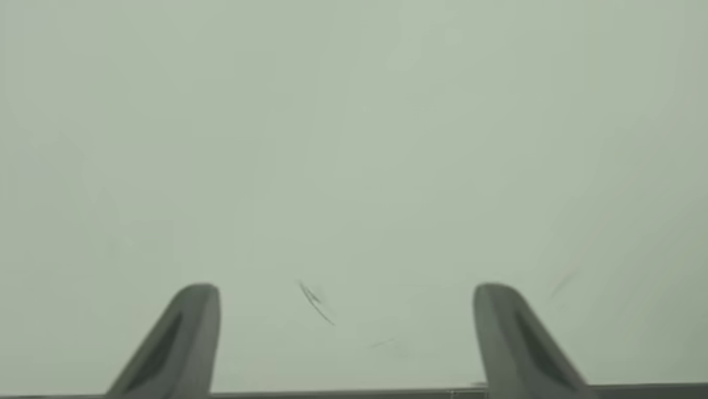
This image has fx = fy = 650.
Input: How far does the camera sit from the point at (545, 386)? (in centimeters)
Output: 8.1cm.
Input: Tell me how far into the scene the point at (441, 308) sits, measured from the camera. (in centimeters)
Output: 65.2cm.
Input: Is it the case that the point at (544, 358) is closer to the camera than the point at (678, 129)?
Output: Yep.
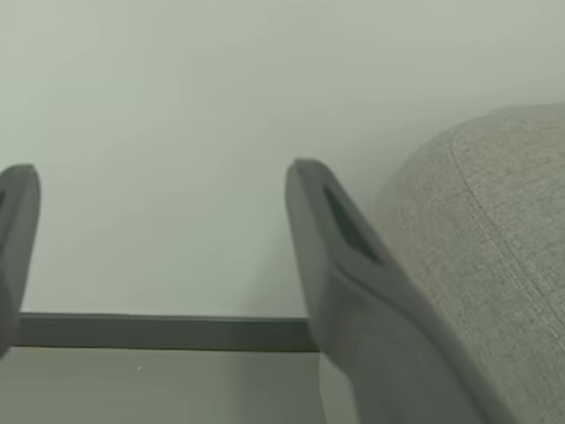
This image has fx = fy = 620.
Input: How far does the camera sit from the point at (391, 364)? (in centimeters)
Output: 7.6cm.
Input: Tell me how far into the scene the point at (439, 81) sits, measured from the camera. (in centimeters)
Output: 44.7cm.
Input: Is it the case that the point at (356, 347) is closer to the camera than the point at (187, 32)?
Output: Yep.
